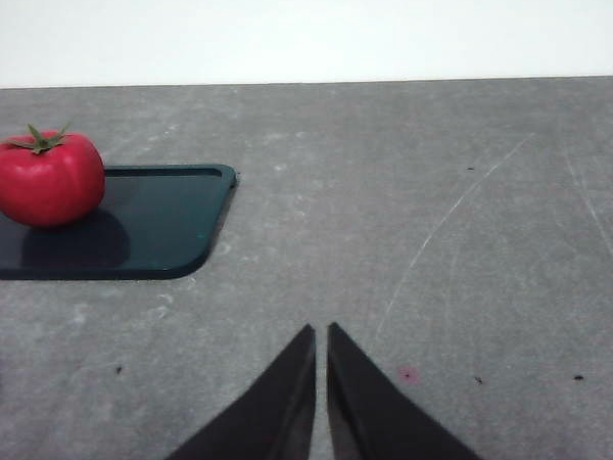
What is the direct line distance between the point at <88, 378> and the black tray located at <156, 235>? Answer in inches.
Approximately 5.1 inches.
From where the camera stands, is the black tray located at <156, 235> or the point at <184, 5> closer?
The black tray located at <156, 235>.
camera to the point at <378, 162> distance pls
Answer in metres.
Approximately 0.461 metres.
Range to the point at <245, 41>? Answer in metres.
Approximately 0.657 metres.
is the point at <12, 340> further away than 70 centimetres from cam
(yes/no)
No.
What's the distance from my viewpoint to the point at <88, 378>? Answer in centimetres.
Approximately 25.6 centimetres.
